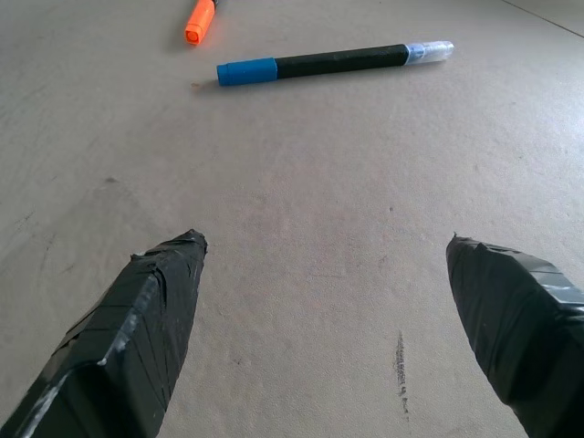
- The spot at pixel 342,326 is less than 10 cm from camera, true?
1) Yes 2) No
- 2
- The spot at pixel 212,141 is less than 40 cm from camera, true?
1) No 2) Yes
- 2
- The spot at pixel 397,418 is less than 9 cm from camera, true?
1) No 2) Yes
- 1
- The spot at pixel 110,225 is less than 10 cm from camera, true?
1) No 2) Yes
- 1
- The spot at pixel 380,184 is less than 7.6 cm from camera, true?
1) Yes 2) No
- 2
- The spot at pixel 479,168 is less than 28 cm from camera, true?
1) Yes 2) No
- 1
